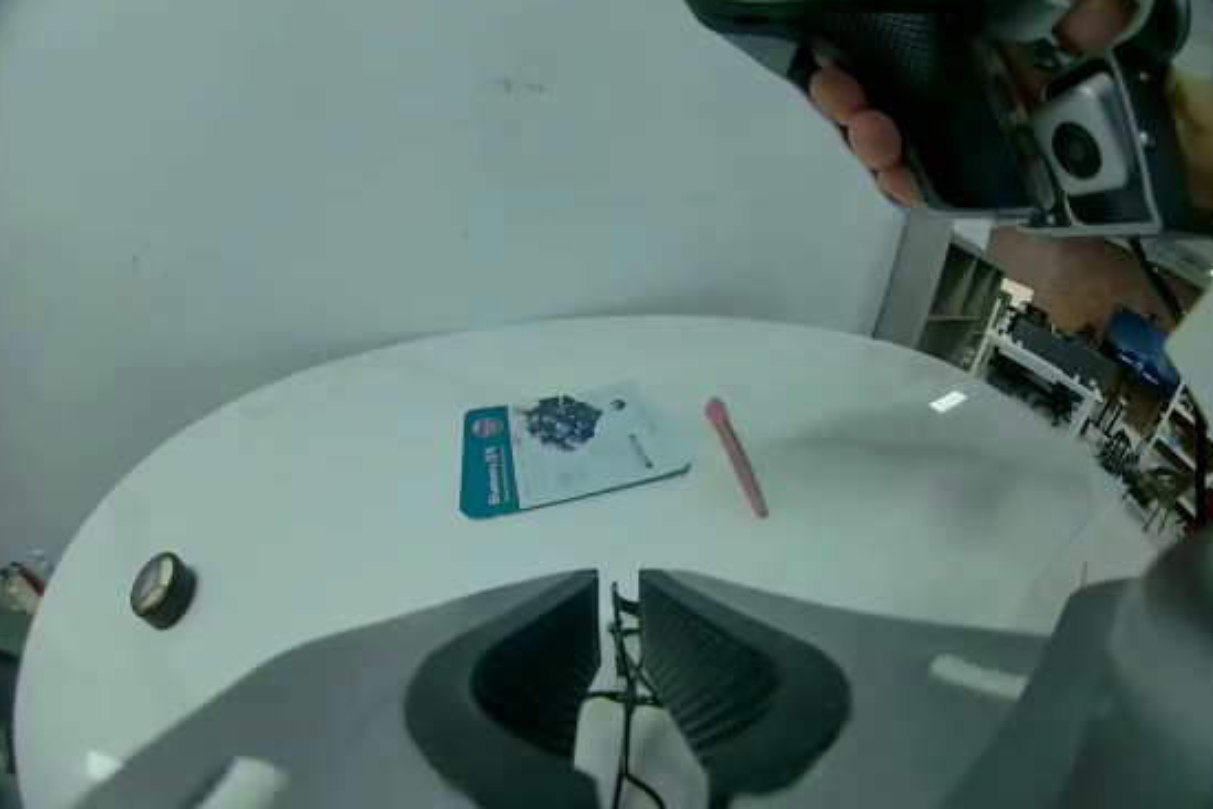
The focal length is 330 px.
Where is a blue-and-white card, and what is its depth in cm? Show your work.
Location: (562, 447)
Endpoints: (462, 467), (668, 429)
Span in the image = sqrt((668 - 462)**2 + (467 - 429)**2) = 209 px
Physical span ~ 15.3 cm
Depth = focal length * physical span / span in the image = 330 * 15.3 / 209 = 24.2 cm
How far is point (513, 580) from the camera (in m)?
0.154
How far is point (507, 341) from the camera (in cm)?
40.5
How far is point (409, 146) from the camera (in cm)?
29.6
